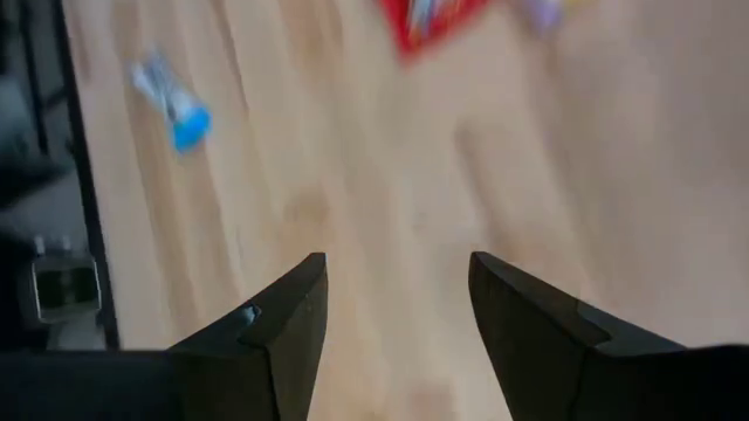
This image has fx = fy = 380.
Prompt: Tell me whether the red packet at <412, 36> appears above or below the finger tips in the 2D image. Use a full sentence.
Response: The red packet at <412, 36> appears above the finger tips in the 2D image.

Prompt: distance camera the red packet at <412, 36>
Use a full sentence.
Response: As far as I can tell, the red packet at <412, 36> is 22.7 cm from the camera.

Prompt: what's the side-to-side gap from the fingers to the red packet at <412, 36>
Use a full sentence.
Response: The side-to-side move that centers the gripper on the red packet at <412, 36> is 1.3 cm to the right.

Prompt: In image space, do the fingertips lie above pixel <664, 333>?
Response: Yes.

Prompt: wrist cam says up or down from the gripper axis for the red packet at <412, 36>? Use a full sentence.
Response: For pointing at the red packet at <412, 36>, the required shift in the wrist image is up.

